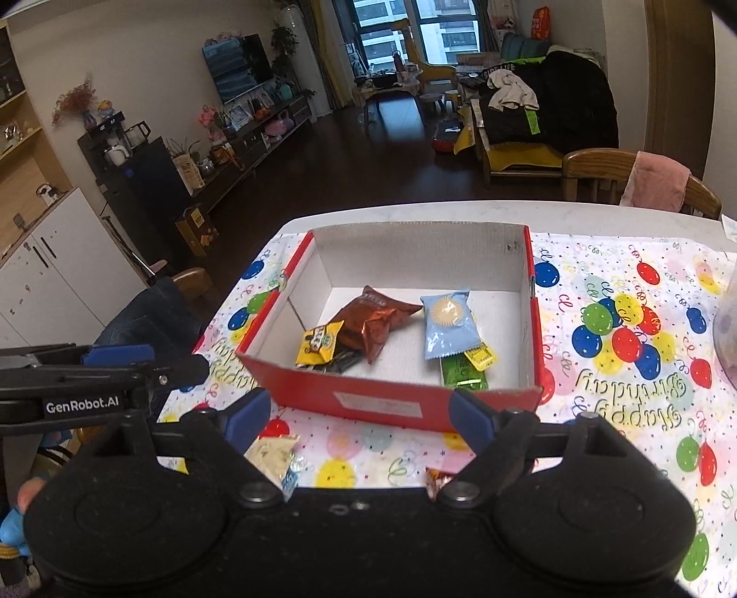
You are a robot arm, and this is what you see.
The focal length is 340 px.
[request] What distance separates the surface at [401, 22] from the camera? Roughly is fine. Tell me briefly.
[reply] The surface at [401, 22] lies at roughly 11 ft from the camera.
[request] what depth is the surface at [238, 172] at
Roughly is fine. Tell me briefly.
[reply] The distance between the lens and the surface at [238, 172] is 9 ft.
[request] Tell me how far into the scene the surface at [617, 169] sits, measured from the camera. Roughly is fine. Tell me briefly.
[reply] The surface at [617, 169] lies at roughly 2 ft from the camera.
